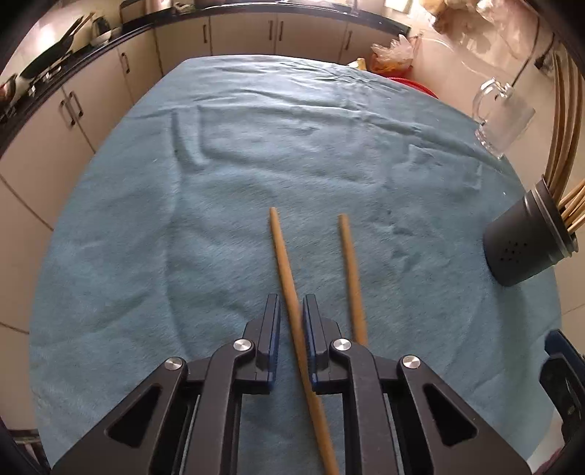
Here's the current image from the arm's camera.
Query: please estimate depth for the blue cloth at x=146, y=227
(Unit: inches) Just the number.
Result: 5.5
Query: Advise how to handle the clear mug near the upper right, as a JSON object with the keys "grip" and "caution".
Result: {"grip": "Hold it gently by the handle or around the body", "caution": "It may be breakable, so move it slowly and avoid knocking it"}
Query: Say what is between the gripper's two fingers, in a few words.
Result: A thin wooden stick
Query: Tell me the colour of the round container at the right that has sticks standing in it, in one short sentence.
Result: The container is dark grey, almost black.
